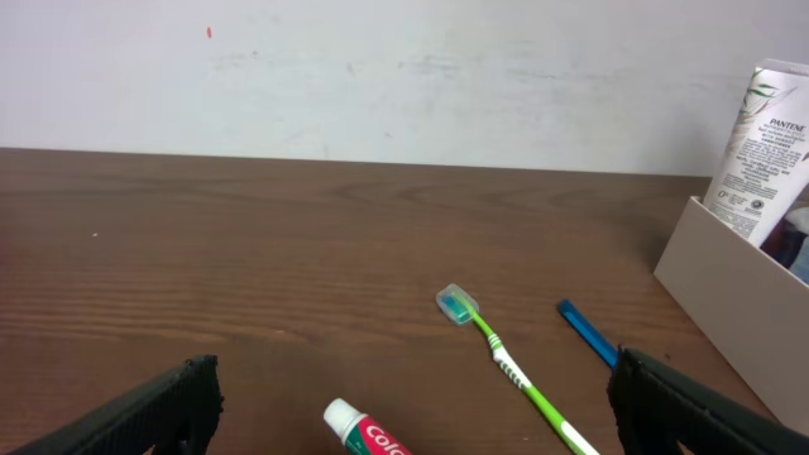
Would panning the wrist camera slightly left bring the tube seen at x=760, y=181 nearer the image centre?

no

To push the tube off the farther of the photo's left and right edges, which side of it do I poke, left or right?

right

